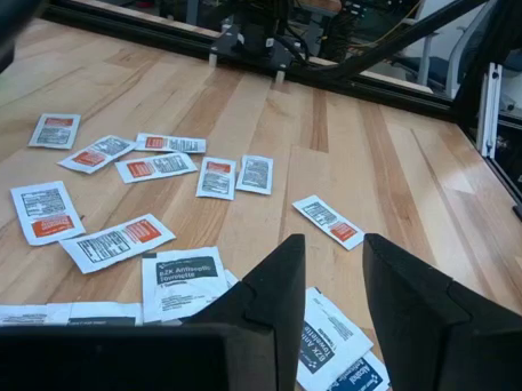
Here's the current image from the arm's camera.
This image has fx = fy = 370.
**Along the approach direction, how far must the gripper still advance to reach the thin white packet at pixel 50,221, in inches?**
4.9 in forward.

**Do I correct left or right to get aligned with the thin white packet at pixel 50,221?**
Left.

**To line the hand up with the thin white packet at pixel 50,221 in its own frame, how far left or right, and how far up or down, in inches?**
7.0 in left and 1.9 in down.

